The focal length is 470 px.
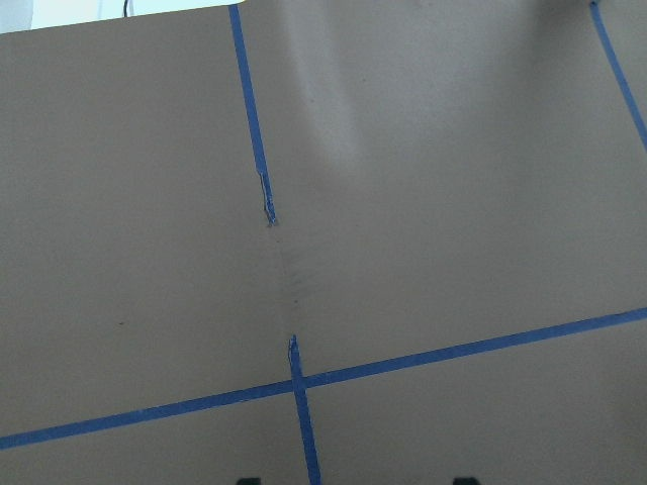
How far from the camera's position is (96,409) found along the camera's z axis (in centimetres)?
39.6

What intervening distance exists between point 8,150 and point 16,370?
0.696ft

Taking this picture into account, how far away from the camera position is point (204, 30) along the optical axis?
502 millimetres

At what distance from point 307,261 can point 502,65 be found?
11.89 inches

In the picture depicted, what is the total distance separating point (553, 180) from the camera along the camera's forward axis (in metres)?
0.471

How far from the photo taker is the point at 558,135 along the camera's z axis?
48.5 centimetres

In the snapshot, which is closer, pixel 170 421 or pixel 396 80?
pixel 170 421

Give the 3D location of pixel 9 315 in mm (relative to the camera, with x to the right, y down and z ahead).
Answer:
(-278, 62, 414)

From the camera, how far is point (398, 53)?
19.86 inches

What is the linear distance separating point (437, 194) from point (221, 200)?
0.687ft

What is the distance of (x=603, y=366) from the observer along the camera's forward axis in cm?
42.3

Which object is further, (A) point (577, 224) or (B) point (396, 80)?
(B) point (396, 80)

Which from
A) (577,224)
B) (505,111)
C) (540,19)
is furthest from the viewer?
(540,19)

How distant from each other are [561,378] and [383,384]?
0.160 meters

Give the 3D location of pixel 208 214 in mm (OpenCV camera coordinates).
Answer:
(-109, -29, 447)

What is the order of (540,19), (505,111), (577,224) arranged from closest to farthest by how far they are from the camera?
(577,224)
(505,111)
(540,19)

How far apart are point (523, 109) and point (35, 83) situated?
1.649 ft

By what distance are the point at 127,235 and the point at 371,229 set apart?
228 mm

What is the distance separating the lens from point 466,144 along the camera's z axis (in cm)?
47.8

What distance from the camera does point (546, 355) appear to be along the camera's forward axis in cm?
42.4

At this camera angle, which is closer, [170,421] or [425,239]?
[170,421]

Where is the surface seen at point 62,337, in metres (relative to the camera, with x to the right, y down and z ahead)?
(-0.229, 0.081, 0.411)

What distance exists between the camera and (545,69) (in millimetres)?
506
